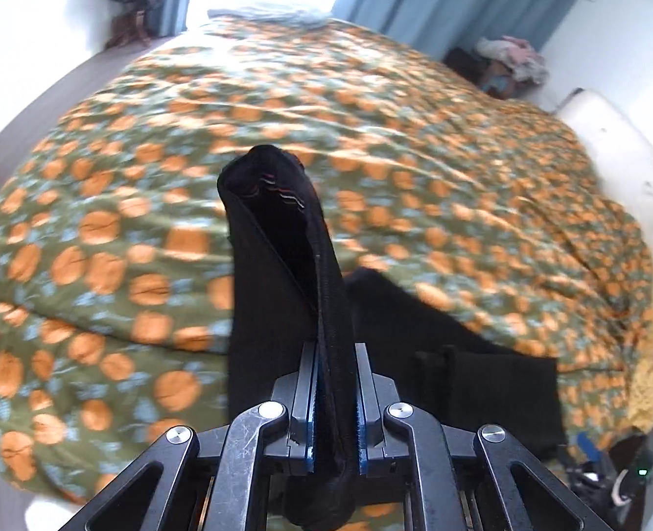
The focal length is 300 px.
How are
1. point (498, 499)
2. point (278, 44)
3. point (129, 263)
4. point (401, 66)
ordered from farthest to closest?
1. point (401, 66)
2. point (278, 44)
3. point (129, 263)
4. point (498, 499)

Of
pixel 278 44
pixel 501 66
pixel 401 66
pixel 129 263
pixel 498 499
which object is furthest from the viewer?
pixel 501 66

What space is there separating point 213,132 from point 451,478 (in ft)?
1.602

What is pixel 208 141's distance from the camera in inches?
16.03

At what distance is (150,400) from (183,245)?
0.556ft

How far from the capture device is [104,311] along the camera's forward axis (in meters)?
0.234

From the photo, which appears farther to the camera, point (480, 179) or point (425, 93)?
point (425, 93)

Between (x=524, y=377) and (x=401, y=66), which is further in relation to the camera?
(x=401, y=66)

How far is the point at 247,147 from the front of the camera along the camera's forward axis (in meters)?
0.416

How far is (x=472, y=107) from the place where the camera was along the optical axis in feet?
3.288

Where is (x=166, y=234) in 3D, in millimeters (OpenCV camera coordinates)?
(-182, -36, 309)

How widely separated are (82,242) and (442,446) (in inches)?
14.80

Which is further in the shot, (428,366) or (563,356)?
(563,356)

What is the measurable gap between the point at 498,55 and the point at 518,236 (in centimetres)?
191.8

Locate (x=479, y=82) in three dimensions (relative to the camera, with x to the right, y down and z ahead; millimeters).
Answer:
(1200, -1463, 1849)

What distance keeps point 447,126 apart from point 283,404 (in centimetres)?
91.3

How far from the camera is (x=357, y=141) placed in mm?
512

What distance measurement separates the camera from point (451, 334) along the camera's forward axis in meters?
0.338

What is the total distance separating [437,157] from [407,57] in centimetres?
91.2

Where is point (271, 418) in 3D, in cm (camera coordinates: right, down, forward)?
(-1.5, 4.0, 7.2)

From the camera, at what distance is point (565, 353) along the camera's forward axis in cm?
42.2

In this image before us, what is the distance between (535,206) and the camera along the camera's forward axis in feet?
2.286

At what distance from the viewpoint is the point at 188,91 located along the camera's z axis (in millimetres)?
473
